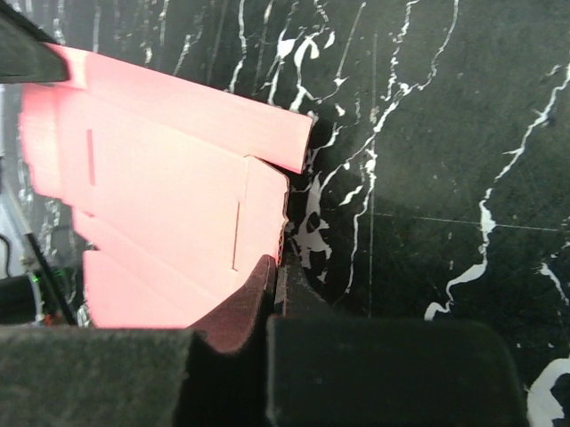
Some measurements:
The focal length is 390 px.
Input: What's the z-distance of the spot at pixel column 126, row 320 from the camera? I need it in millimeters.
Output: Roughly 251 mm.
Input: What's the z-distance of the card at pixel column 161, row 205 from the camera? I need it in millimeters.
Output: Roughly 195 mm.
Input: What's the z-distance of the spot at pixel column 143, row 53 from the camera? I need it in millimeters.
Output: Roughly 251 mm.
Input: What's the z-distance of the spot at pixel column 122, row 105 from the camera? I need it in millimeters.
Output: Roughly 195 mm.
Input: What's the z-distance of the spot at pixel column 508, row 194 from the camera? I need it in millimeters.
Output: Roughly 106 mm.
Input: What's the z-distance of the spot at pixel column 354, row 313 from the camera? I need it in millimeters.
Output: Roughly 149 mm.
